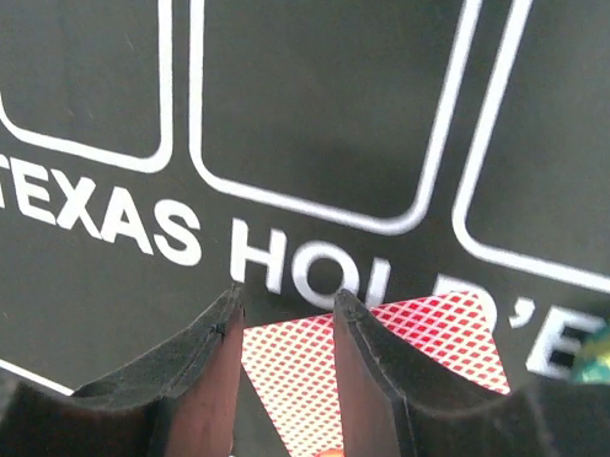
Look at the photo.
The real-world distance between point (58, 256) and point (320, 44) is approximately 13.3 cm.
Along the camera's viewing axis, point (58, 256) is 18.7 cm out.
In this image, the depth of point (277, 173) is roughly 14.1 cm.
Looking at point (320, 44) and point (25, 129), the one further back is point (25, 129).
The distance from the camera to point (251, 26) is 12.6 cm.
